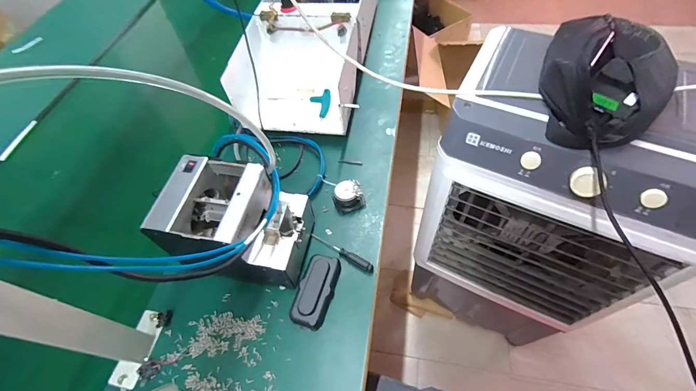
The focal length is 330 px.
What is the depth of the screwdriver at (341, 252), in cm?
53.0
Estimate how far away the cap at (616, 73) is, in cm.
46.1
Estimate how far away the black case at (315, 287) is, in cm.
50.2
